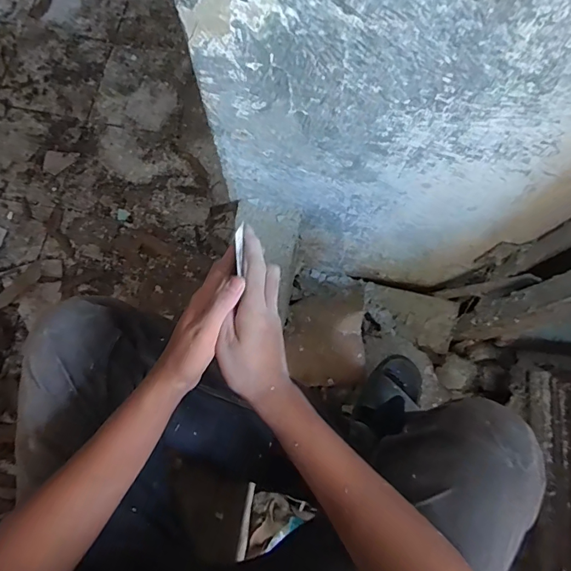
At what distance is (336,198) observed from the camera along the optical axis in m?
0.653

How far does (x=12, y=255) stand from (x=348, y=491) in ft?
4.129

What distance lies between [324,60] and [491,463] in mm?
388

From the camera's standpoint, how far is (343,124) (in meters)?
0.471

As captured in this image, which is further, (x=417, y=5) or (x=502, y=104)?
(x=502, y=104)

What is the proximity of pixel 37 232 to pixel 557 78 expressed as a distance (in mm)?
1331

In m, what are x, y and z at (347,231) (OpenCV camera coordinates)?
(0.111, -0.097, 0.768)

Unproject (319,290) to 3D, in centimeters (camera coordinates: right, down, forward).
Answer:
(7.9, 1.2, 99.0)

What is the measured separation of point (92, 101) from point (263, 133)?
3.751 feet

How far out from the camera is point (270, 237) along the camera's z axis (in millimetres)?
698

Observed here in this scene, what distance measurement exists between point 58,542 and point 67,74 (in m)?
1.485

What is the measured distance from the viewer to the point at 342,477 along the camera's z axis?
367 mm

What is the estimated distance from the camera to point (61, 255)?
126.1 centimetres

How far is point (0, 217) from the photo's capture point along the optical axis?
128.4cm

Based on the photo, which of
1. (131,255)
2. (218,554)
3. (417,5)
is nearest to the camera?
(417,5)

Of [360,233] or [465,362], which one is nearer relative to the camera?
[360,233]

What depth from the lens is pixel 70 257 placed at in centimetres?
125.9

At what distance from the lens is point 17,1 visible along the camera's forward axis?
1.496 meters

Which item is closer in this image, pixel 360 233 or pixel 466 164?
pixel 466 164

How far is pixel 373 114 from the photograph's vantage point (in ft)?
1.468

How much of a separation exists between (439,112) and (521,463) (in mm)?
339

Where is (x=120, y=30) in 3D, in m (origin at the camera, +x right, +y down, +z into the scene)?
(-0.566, -0.876, 1.475)

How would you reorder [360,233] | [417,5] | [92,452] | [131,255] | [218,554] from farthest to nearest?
[131,255] > [360,233] > [218,554] > [92,452] > [417,5]
